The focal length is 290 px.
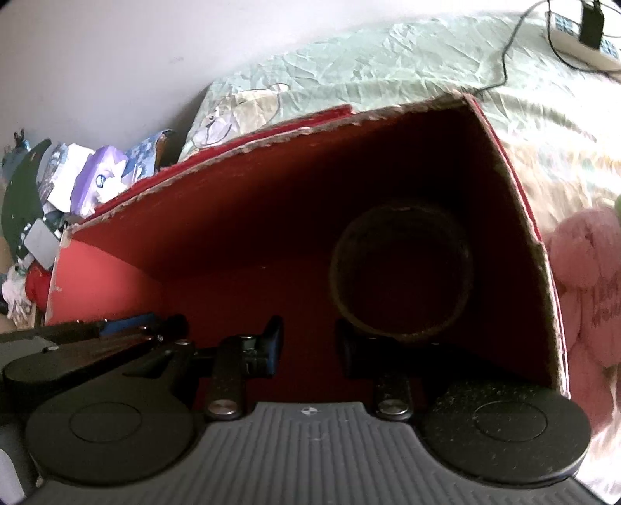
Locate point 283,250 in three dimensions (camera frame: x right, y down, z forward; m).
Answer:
(-0.020, -0.002, 0.231)

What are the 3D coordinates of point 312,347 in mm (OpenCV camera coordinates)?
(3, 71, 211)

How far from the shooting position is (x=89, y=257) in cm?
20.9

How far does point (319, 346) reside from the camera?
0.209m

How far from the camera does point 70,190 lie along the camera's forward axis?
0.418m

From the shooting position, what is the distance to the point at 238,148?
0.426 ft

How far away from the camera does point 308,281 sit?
23.2 cm

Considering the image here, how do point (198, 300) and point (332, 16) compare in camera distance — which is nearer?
point (198, 300)

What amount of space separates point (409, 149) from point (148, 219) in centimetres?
16.9

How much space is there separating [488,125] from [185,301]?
0.940 ft

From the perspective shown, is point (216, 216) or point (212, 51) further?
point (212, 51)

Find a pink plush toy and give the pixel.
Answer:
(582, 272)

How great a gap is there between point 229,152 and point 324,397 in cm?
17.3

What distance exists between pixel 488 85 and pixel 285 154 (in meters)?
0.287

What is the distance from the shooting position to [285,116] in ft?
1.112

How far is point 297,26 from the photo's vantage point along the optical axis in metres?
0.376

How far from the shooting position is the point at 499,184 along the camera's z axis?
86mm

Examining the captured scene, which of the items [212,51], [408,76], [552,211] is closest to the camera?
[552,211]

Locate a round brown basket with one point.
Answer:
(402,272)
